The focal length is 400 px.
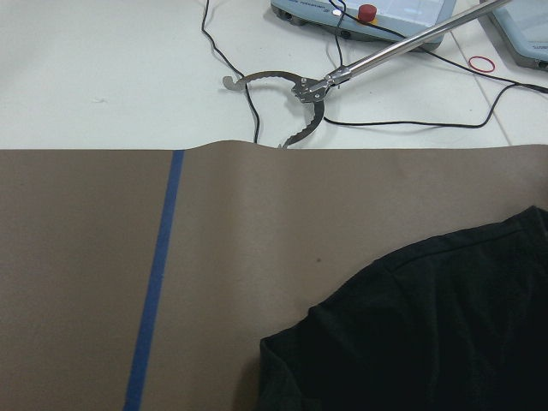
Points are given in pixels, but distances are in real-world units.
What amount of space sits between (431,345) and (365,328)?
4.3 cm

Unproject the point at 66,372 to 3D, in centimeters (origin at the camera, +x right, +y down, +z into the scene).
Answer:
(-13.3, 10.5, 25.4)

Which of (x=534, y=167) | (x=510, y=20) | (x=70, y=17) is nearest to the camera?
(x=534, y=167)

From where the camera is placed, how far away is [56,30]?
67.0cm

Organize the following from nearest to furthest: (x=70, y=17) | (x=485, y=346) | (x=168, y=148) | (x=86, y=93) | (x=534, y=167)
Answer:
(x=485, y=346)
(x=534, y=167)
(x=168, y=148)
(x=86, y=93)
(x=70, y=17)

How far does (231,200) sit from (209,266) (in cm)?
6.3

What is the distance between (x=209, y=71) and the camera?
24.08 inches

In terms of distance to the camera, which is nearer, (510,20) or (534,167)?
(534,167)

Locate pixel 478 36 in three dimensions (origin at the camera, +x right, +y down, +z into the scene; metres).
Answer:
(0.351, -0.296, 0.685)

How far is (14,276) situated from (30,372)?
0.076 meters

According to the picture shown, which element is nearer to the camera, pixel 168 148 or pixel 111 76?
pixel 168 148

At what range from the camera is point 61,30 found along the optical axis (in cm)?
67.1

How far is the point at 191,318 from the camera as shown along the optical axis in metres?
0.275

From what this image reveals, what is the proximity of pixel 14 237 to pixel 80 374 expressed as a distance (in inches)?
5.10

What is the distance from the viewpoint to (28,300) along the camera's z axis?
0.921 ft

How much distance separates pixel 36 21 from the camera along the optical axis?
0.685 meters

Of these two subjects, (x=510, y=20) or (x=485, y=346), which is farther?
(x=510, y=20)

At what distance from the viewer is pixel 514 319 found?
271mm

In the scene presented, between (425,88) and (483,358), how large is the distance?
0.450 metres

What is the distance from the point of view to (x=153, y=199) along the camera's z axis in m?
0.335

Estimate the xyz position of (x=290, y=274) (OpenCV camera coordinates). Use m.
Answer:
(0.012, 0.050, 0.297)

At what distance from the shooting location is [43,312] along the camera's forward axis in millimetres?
276

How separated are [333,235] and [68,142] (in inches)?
15.19
